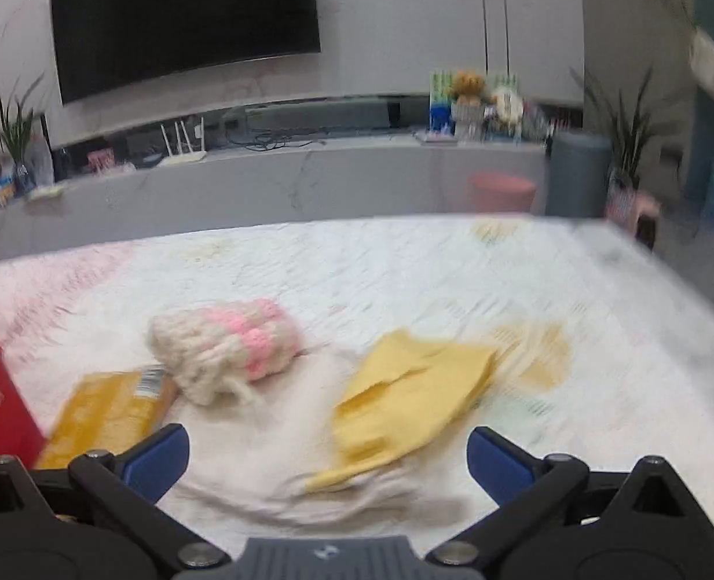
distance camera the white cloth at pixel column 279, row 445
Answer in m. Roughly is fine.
0.21 m

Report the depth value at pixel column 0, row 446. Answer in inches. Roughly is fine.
6 in

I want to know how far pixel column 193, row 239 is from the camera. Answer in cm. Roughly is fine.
49 cm

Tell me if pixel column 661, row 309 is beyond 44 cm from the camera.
nope

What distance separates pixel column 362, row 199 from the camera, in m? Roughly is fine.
1.62 m

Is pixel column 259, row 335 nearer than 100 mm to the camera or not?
nope

